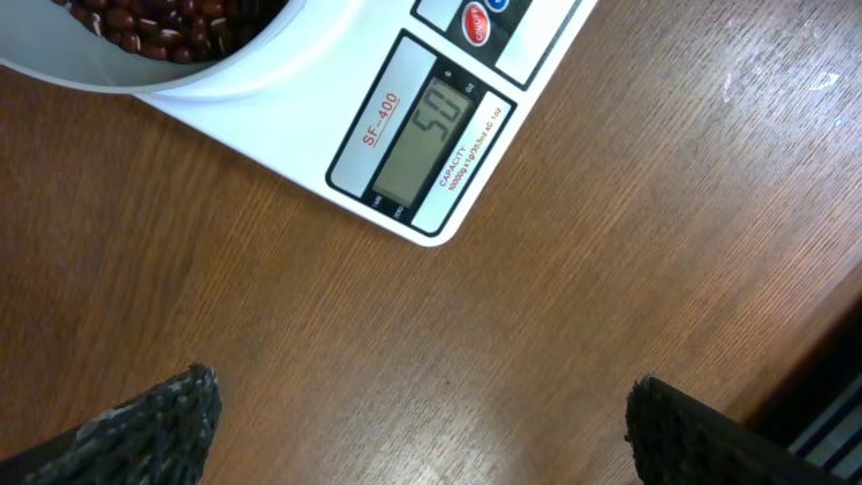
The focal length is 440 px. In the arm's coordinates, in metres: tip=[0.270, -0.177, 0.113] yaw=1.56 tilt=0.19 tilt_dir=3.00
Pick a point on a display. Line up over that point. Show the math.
Display: at (445, 105)
Where the gripper would land: (423, 245)
Error right in the picture ≈ 0.008 m
Error up in the picture ≈ 0.065 m
Picture right, in the arm's axes = (cos(yaw), sin(yaw)) = (cos(1.56), sin(1.56)) = (0.011, 1.000)
Picture up, in the arm's axes = (-sin(yaw), cos(yaw)) = (-1.000, 0.011)
Move = error right · picture right + error up · picture up = 0.008 · (0.011, 1.000) + 0.065 · (-1.000, 0.011) = (-0.065, 0.009) m
New position = tip + move = (0.270, -0.177) + (-0.065, 0.009) = (0.205, -0.168) m
Length of the move = √((-0.065)² + 0.009²) = 0.066 m
Lined up already (within 0.02 m)? 0.066 ≥ 0.02, so no
